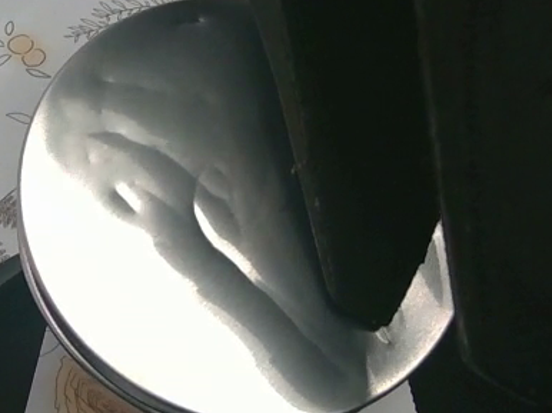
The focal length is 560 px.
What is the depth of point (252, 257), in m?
0.10
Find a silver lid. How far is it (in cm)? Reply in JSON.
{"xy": [169, 260], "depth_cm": 10.2}
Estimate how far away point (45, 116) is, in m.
0.11
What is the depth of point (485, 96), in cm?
6.0
